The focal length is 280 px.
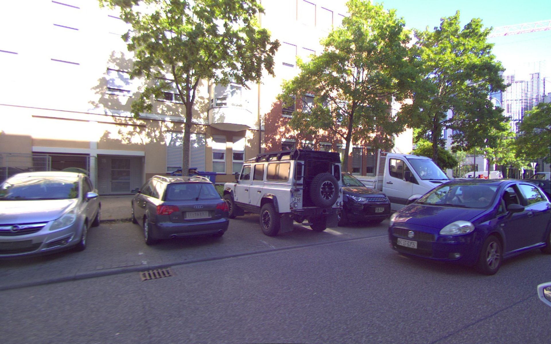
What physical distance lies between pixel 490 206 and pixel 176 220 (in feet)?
18.9

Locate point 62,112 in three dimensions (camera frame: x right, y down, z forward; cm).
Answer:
(-1071, -295, 1410)

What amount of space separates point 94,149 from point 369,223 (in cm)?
1413

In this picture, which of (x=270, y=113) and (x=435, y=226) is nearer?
(x=435, y=226)

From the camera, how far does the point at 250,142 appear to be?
1932cm

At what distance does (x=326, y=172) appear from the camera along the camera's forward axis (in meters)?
6.71

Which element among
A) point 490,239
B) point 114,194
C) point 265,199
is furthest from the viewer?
point 114,194

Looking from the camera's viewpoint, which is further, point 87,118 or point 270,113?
point 270,113

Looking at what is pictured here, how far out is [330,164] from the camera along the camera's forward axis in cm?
703

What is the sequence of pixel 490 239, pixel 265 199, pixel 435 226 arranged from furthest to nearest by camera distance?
1. pixel 265 199
2. pixel 435 226
3. pixel 490 239

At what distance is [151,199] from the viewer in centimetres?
549

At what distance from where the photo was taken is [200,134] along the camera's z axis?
17.7 metres

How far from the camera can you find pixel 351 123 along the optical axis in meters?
20.5

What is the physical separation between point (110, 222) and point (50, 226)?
335cm

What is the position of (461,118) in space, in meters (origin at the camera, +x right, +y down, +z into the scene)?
(15.55, -4.49, 23.89)

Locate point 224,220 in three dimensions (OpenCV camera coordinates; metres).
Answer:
(-1.15, 0.97, 6.12)

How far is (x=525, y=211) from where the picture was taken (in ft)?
17.1

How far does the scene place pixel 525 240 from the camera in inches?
203

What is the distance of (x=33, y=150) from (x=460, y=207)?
17.6 metres

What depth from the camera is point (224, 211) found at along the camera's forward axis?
596 cm

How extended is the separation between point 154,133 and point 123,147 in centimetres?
179

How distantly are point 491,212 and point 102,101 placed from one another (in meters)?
17.0

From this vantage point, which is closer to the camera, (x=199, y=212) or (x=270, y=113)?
(x=199, y=212)
